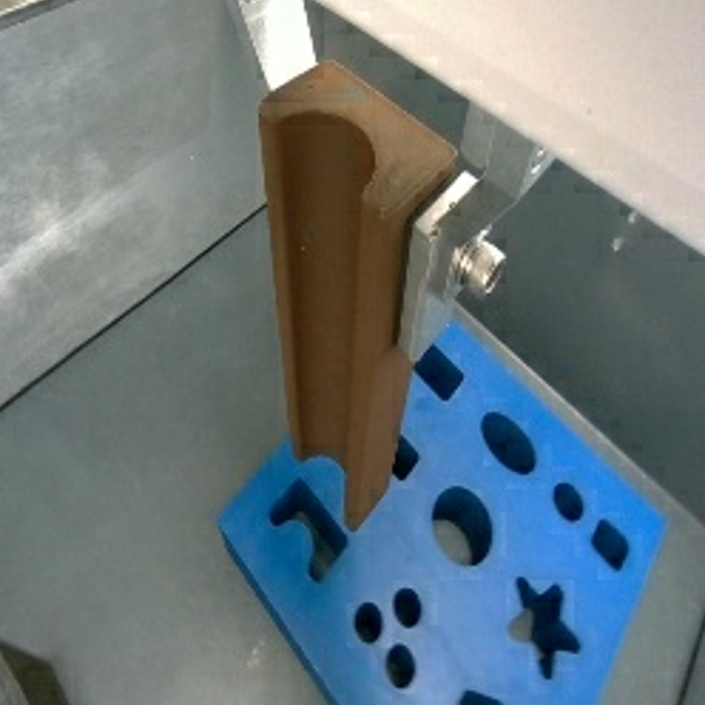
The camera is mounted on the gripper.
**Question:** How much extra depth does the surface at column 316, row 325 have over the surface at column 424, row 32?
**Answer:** About 9.1 cm further away.

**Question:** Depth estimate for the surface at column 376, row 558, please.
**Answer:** I'd say 29.5 cm.

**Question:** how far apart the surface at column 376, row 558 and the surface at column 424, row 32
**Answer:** About 26.0 cm, straight-line.

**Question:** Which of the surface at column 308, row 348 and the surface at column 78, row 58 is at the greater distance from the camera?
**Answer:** The surface at column 78, row 58, by depth.

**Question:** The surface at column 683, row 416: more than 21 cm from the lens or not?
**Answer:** yep

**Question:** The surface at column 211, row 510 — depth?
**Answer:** It's roughly 35.0 cm from the lens.

